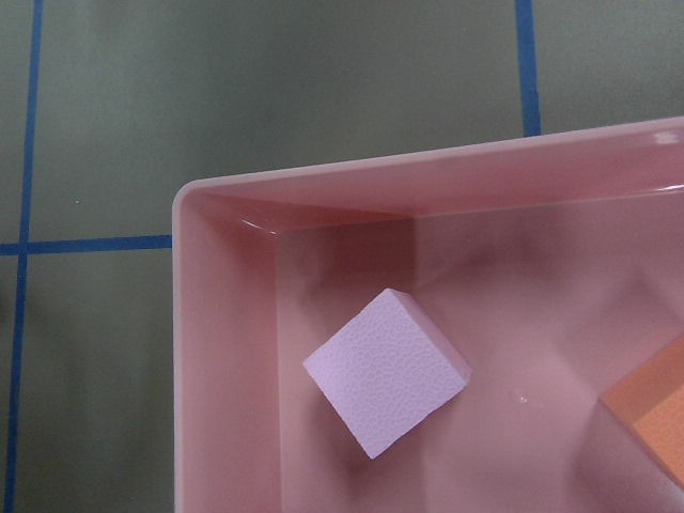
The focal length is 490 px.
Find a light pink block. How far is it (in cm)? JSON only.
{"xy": [388, 369], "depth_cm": 24.6}
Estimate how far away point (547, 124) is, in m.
0.30
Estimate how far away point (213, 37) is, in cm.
37.5
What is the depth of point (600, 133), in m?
0.20
